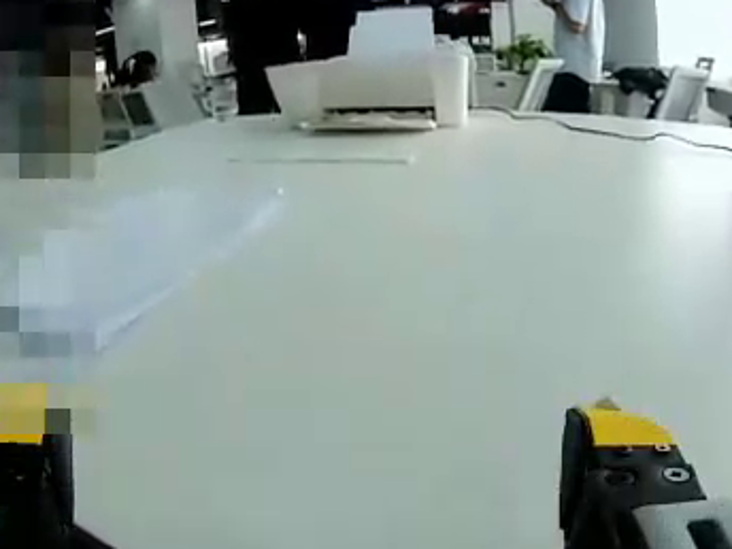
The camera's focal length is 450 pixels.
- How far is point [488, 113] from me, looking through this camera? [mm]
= 1032
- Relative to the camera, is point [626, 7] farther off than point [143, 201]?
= Yes
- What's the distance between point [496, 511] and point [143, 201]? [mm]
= 510
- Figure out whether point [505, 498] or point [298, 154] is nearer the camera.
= point [505, 498]
